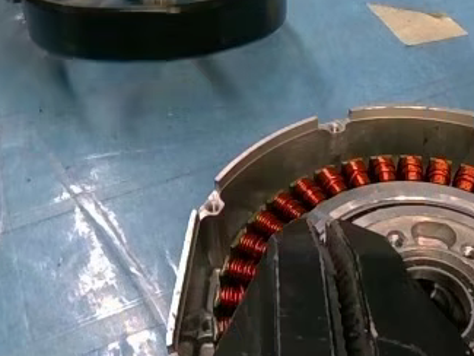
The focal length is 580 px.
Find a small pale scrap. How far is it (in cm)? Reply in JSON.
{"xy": [413, 26], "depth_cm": 22.2}
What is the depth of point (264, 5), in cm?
17.6
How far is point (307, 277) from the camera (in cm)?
7.6
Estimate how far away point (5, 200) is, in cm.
16.2
